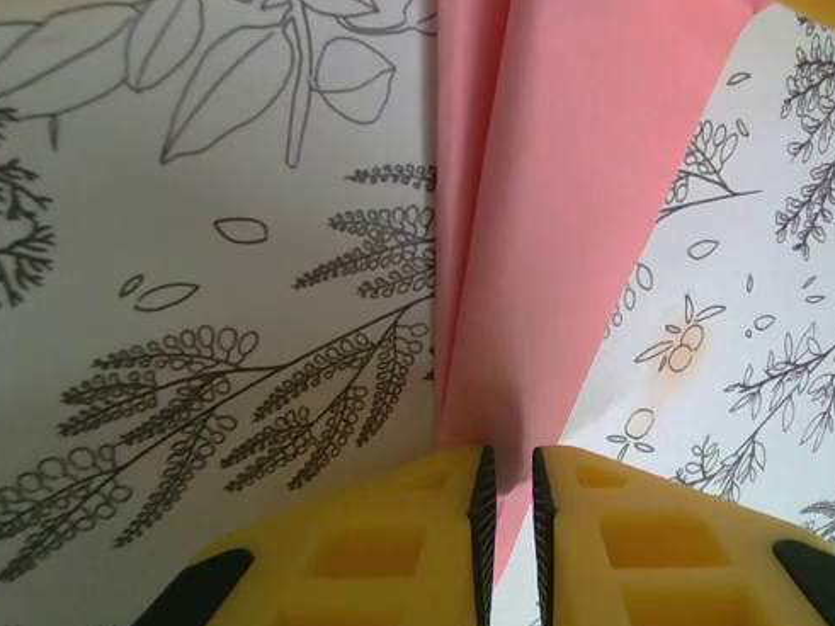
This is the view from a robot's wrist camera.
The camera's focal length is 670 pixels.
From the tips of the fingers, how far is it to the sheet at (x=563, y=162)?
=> Looks like 4.4 cm.
